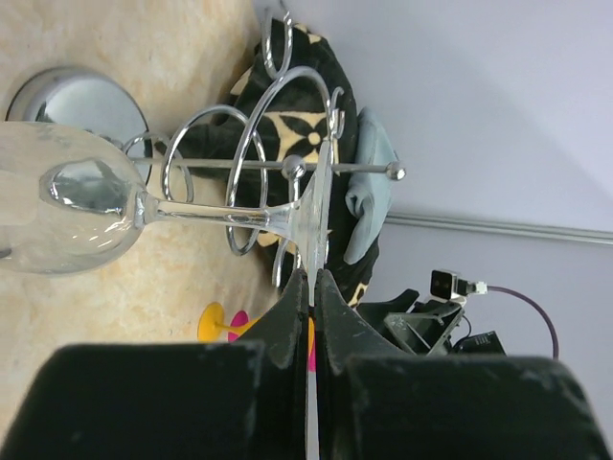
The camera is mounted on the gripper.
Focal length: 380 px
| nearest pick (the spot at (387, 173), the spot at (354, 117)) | The spot at (387, 173) |
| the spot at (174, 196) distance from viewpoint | 50.1 centimeters |
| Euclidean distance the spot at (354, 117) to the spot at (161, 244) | 37.8 centimeters |
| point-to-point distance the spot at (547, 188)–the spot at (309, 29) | 69.8 centimeters |
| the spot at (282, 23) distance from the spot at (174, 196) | 33.8 centimeters |
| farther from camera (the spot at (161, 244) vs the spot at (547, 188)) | The spot at (547, 188) |
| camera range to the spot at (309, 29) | 67.6 centimeters |
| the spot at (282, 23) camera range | 60.5 centimeters |
